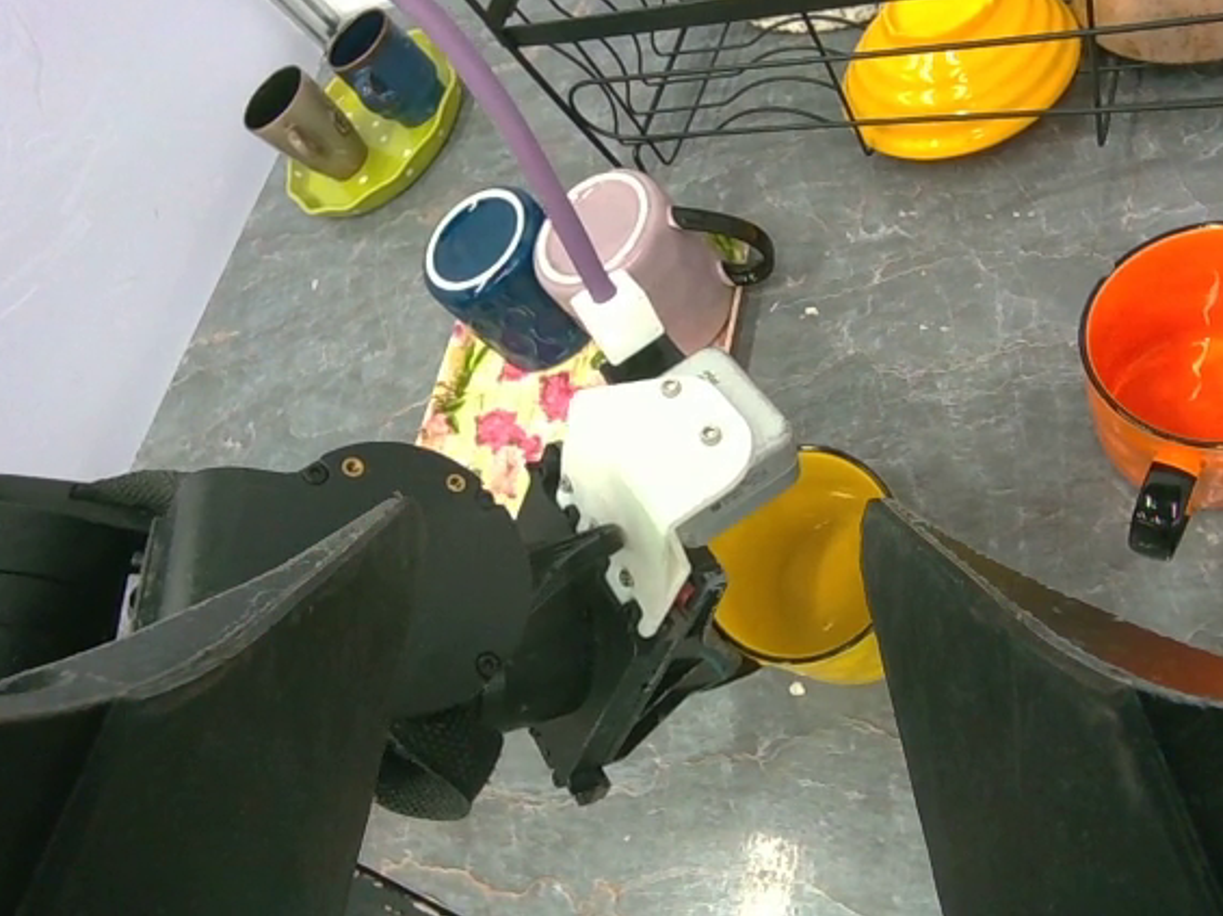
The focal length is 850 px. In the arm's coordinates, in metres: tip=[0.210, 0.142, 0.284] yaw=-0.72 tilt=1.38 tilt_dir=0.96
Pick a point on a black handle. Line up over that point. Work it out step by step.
Black handle: at (1159, 527)
Where the gripper would land: (948, 711)
Offset right in the image ~ 0.092 m
Offset up in the image ~ 0.045 m
Image right, in the arm's axes = (cos(yaw), sin(yaw)) = (cos(-0.72), sin(-0.72)) = (0.752, -0.659)
Image up, in the arm's axes = (-sin(yaw), cos(yaw)) = (0.659, 0.752)
Move = offset right * image right + offset up * image up = 0.092 * (0.752, -0.659) + 0.045 * (0.659, 0.752) = (0.099, -0.027) m
New position = tip + move = (0.210, 0.142) + (0.099, -0.027) = (0.309, 0.115) m
Length of the move = sqrt(0.099**2 + (-0.027)**2) = 0.103 m
Lined up before moving (within 0.02 m)? 0.103 >= 0.02, so no
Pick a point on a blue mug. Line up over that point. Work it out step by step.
Blue mug: at (479, 252)
Where the gripper would land: (948, 711)
Offset right in the image ~ -0.203 m
Offset up in the image ~ 0.254 m
Image right, in the arm's axes = (cos(yaw), sin(yaw)) = (cos(-0.72), sin(-0.72)) = (0.752, -0.659)
Image up, in the arm's axes = (-sin(yaw), cos(yaw)) = (0.659, 0.752)
Move = offset right * image right + offset up * image up = -0.203 * (0.752, -0.659) + 0.254 * (0.659, 0.752) = (0.015, 0.325) m
New position = tip + move = (0.210, 0.142) + (0.015, 0.325) = (0.225, 0.467) m
Length of the move = sqrt(0.015**2 + 0.325**2) = 0.325 m
Lined up before moving (within 0.02 m)? 0.325 >= 0.02, so no
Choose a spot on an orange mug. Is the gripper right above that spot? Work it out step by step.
Orange mug: at (1215, 328)
Where the gripper would land: (948, 711)
Offset right in the image ~ 0.137 m
Offset up in the image ~ 0.137 m
Image right, in the arm's axes = (cos(yaw), sin(yaw)) = (cos(-0.72), sin(-0.72)) = (0.752, -0.659)
Image up, in the arm's axes = (-sin(yaw), cos(yaw)) = (0.659, 0.752)
Move = offset right * image right + offset up * image up = 0.137 * (0.752, -0.659) + 0.137 * (0.659, 0.752) = (0.193, 0.013) m
New position = tip + move = (0.210, 0.142) + (0.193, 0.013) = (0.403, 0.155) m
Length of the move = sqrt(0.193**2 + 0.013**2) = 0.193 m
Lined up (within 0.02 m)? 0.193 >= 0.02, so no
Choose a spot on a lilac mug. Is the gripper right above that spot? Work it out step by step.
Lilac mug: at (648, 237)
Where the gripper would land: (948, 711)
Offset right in the image ~ -0.093 m
Offset up in the image ~ 0.223 m
Image right, in the arm's axes = (cos(yaw), sin(yaw)) = (cos(-0.72), sin(-0.72)) = (0.752, -0.659)
Image up, in the arm's axes = (-sin(yaw), cos(yaw)) = (0.659, 0.752)
Move = offset right * image right + offset up * image up = -0.093 * (0.752, -0.659) + 0.223 * (0.659, 0.752) = (0.077, 0.229) m
New position = tip + move = (0.210, 0.142) + (0.077, 0.229) = (0.287, 0.371) m
Length of the move = sqrt(0.077**2 + 0.229**2) = 0.242 m
Lined up (within 0.02 m)? 0.242 >= 0.02, so no
